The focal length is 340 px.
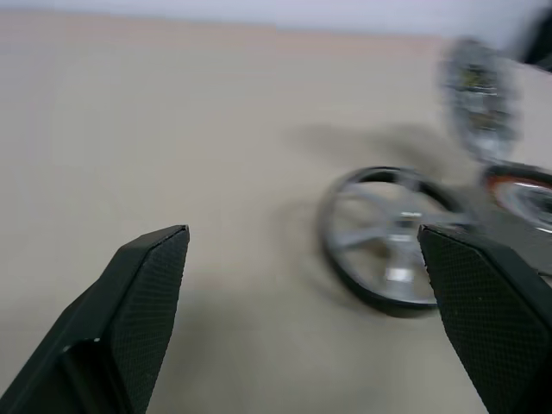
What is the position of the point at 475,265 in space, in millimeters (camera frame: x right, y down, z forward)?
(44, 12, 75)

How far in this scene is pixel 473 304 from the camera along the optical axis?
76 millimetres

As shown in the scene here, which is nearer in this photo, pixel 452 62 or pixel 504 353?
pixel 504 353

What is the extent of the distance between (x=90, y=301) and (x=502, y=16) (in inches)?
45.35

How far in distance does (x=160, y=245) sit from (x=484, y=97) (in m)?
0.256

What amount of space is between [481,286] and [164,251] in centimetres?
7.2

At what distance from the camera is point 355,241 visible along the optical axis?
185mm

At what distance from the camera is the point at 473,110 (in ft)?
0.784

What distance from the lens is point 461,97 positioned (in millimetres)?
231

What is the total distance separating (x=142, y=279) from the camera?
0.069 meters

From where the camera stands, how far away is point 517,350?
6.3 centimetres

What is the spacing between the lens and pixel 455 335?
83 millimetres

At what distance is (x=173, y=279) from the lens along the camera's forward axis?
89 mm

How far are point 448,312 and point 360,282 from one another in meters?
0.073

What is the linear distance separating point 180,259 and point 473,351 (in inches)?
2.98

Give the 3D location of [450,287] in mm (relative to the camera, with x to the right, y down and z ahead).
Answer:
(45, 20, 85)

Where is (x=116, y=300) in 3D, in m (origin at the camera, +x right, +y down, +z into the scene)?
(-0.029, 0.017, 0.062)

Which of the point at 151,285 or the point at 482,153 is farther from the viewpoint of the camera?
the point at 482,153

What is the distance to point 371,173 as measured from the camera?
19.5 cm

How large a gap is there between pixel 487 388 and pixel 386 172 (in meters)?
0.143

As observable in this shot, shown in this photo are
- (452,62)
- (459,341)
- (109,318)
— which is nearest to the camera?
(109,318)

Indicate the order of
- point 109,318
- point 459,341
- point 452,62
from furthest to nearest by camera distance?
point 452,62 > point 459,341 > point 109,318

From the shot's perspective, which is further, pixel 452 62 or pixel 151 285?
pixel 452 62
